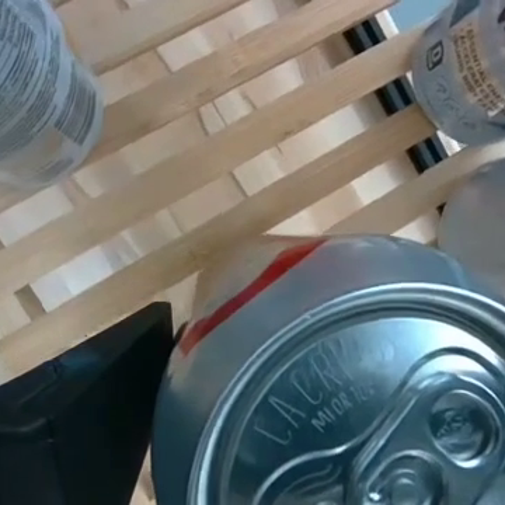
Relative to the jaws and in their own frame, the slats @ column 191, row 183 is 4.6 cm left, 1.8 cm up and 7.3 cm forward.
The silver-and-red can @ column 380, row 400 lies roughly 4.5 cm from the fingertips.
